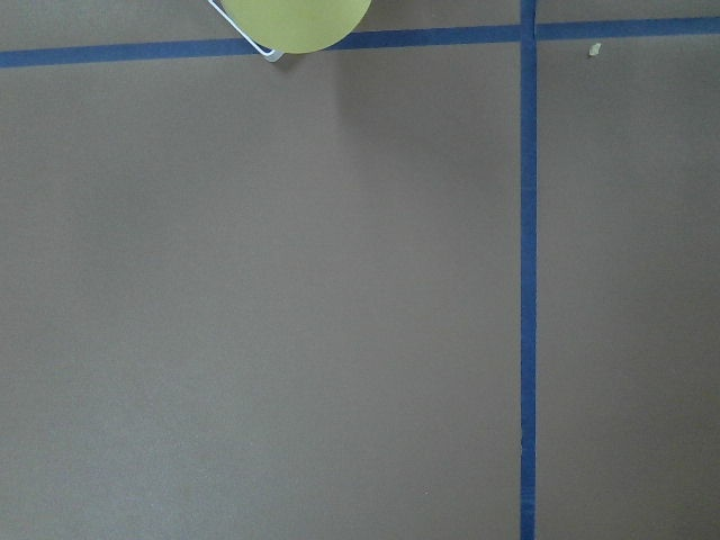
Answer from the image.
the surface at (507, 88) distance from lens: 32.2cm
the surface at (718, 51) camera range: 31.4cm
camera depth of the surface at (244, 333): 34.7cm
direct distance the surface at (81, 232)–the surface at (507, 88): 28.8cm
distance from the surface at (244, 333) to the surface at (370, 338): 8.4cm
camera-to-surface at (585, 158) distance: 32.4cm
